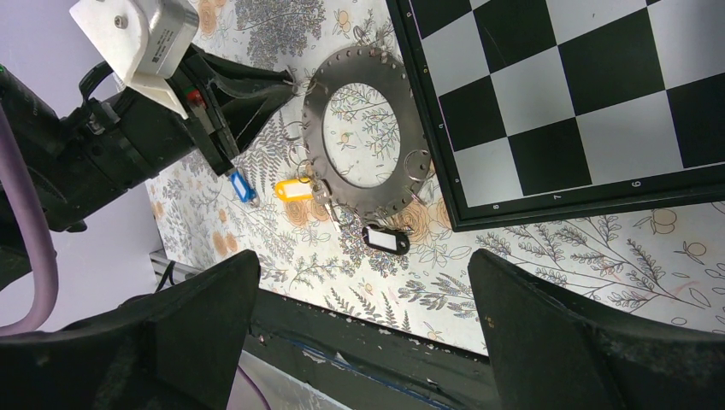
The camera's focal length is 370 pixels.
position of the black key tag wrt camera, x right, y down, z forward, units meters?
[0.017, 0.026, 0.312]
